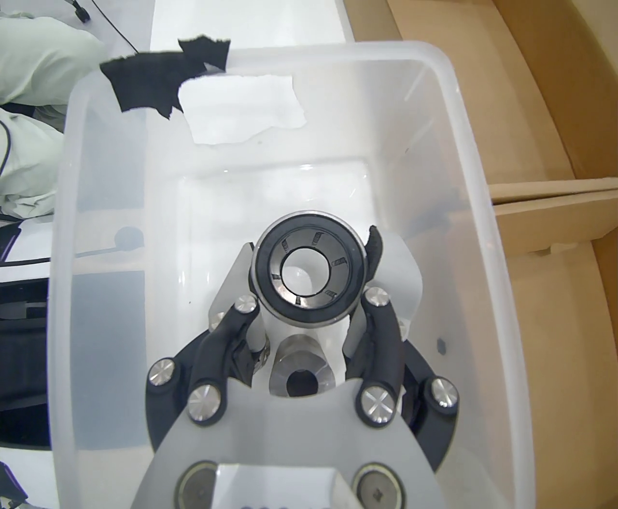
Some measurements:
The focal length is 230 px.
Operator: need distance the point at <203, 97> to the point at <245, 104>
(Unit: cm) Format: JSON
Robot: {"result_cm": 2.3}
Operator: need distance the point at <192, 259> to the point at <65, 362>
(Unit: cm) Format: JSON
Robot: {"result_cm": 11.1}
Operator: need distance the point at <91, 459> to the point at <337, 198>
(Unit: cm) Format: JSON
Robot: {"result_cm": 21.2}
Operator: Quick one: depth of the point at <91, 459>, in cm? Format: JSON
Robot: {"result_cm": 8.8}
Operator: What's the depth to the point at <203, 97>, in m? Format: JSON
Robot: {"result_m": 0.128}
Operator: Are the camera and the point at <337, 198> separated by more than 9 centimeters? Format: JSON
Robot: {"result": true}
